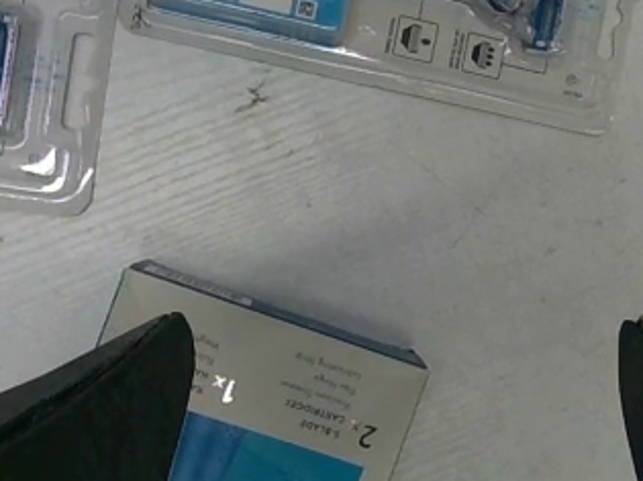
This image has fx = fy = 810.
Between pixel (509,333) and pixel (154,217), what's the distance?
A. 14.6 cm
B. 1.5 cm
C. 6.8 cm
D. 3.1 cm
A
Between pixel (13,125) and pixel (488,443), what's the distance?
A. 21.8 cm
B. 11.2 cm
A
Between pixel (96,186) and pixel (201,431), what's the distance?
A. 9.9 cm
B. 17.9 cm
A
